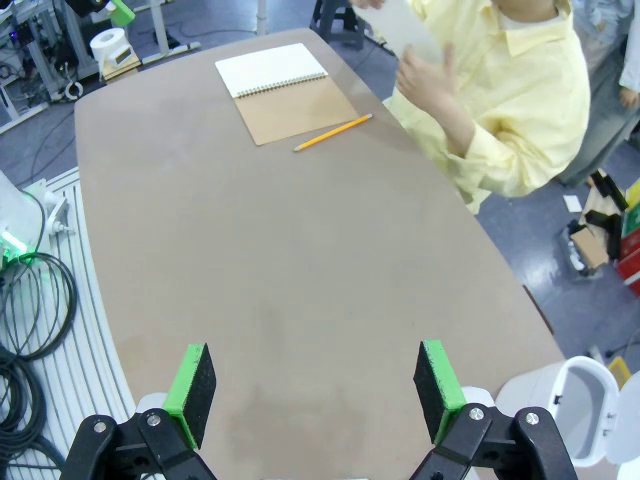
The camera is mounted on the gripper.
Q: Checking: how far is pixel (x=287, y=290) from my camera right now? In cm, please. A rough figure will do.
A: 50 cm.
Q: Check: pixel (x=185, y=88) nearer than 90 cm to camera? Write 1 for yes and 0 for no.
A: 1
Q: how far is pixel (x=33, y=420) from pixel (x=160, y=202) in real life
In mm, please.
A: 482 mm.
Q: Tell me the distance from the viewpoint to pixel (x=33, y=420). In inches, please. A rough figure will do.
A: 18 in.
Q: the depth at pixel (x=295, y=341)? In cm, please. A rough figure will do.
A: 47 cm.
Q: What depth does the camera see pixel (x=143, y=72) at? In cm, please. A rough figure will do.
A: 69 cm.
